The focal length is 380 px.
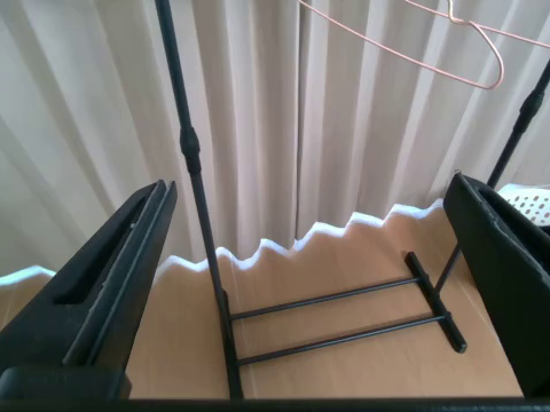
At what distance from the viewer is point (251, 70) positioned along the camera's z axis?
103.2 cm

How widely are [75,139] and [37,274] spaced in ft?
2.28

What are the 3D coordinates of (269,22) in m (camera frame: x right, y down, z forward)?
(-0.013, -0.463, 0.939)

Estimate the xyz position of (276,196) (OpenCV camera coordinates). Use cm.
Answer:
(0.7, -3.6, 135.8)

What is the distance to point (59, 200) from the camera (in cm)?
121.5

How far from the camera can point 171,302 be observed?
4.598ft

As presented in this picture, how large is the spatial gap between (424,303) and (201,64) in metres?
1.11

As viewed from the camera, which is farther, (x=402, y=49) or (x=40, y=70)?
(x=402, y=49)

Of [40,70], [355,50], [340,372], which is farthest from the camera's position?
[340,372]

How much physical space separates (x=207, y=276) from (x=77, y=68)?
2.820 feet

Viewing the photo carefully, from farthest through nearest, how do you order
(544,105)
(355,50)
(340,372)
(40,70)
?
(544,105) → (340,372) → (355,50) → (40,70)

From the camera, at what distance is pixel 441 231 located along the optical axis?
1.61m

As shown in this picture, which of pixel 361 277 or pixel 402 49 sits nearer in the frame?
pixel 402 49

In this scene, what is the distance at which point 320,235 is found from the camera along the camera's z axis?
5.309 feet

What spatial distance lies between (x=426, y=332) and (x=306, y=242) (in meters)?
0.57

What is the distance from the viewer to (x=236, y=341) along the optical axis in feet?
4.21

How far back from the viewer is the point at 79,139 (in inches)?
41.54

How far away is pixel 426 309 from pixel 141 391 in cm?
100.7

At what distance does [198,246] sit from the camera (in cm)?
146.8

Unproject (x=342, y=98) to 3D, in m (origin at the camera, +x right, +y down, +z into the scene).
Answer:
(0.208, -0.333, 1.157)

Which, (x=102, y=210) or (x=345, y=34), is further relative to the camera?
(x=102, y=210)

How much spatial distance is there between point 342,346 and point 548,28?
1.21 m

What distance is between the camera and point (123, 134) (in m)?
1.09
